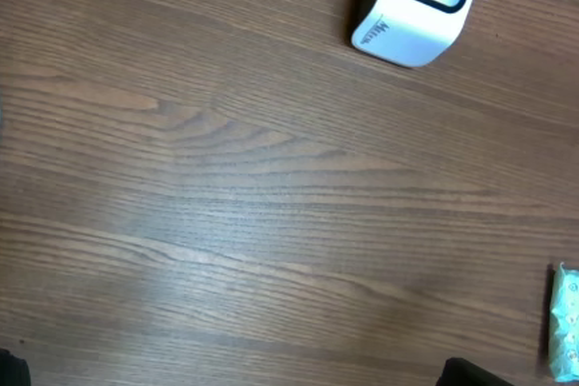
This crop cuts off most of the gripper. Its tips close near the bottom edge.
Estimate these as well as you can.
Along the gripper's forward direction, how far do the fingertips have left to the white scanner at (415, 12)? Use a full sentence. In the pointing direction, the distance still to close between the jaws and the white scanner at (415, 12) is 355 mm.
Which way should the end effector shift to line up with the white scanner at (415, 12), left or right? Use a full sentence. For alignment with the white scanner at (415, 12), the direction of travel is right.
